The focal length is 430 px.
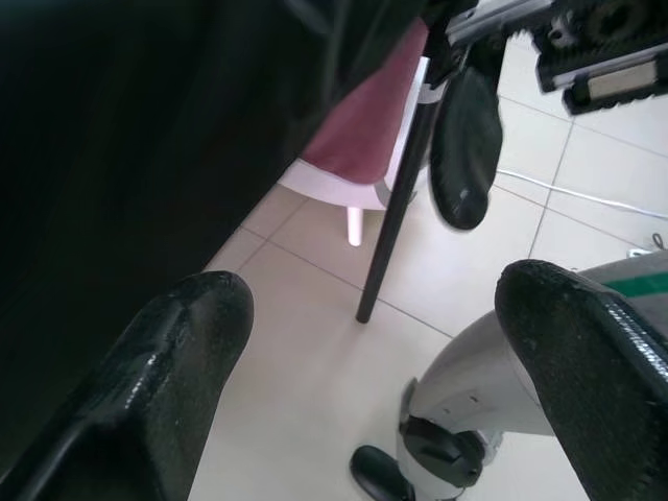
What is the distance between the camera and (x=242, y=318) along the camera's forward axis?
0.099 m

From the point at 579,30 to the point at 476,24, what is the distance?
3.1 centimetres

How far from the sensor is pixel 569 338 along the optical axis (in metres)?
0.077

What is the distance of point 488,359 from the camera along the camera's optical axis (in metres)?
0.287

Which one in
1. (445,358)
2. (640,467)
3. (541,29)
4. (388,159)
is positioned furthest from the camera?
(388,159)

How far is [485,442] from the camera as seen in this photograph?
1.209 feet

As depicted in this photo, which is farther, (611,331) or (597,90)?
(597,90)

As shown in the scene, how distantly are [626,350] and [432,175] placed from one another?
74mm

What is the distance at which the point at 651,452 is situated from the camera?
5.9 cm

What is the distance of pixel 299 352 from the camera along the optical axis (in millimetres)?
822

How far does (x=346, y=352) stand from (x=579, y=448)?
77.2 centimetres

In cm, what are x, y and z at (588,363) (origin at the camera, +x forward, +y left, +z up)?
(7.2, -4.3, -1.9)

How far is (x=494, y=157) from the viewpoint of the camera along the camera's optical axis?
0.455ft

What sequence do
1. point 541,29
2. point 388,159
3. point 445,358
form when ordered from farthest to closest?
1. point 388,159
2. point 445,358
3. point 541,29

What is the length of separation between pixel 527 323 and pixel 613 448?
0.099 feet

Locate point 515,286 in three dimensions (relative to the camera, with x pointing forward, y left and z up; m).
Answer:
(0.097, -0.041, -0.008)

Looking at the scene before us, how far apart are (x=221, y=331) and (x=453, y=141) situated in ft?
0.282

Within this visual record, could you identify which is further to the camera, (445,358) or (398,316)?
(398,316)

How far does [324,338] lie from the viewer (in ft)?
2.746

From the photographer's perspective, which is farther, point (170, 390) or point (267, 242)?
point (267, 242)

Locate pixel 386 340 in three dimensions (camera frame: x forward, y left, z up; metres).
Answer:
(0.843, -0.100, -0.178)

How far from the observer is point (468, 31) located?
14.3cm

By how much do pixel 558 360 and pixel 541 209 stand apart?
1130mm
